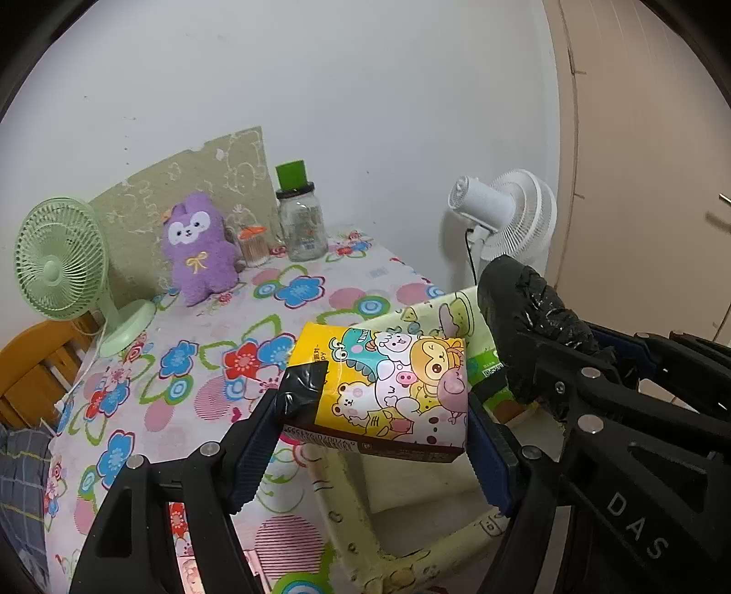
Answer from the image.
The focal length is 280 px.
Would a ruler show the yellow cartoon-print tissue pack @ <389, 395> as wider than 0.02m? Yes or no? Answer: yes
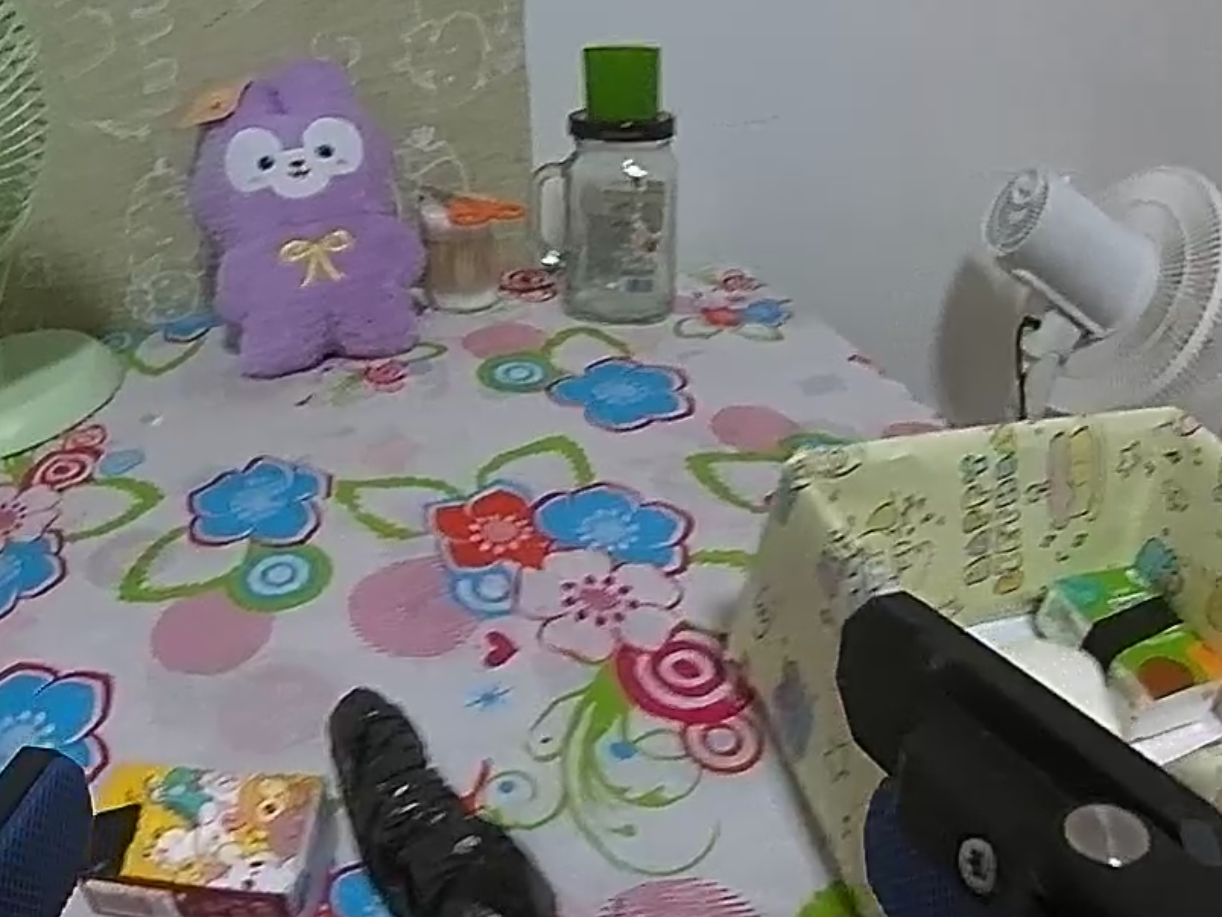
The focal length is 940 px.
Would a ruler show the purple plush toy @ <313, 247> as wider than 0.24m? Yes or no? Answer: no
